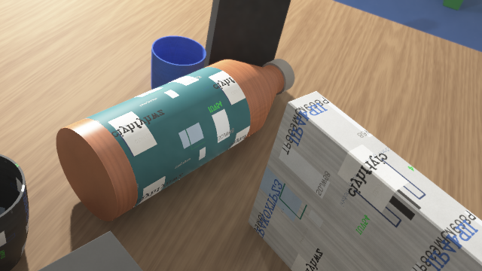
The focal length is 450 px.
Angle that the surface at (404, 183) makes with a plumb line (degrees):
90°
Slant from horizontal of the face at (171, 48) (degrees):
88°
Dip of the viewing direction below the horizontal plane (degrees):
41°
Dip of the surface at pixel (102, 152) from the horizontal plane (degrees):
25°
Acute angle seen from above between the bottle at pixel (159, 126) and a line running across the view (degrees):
48°
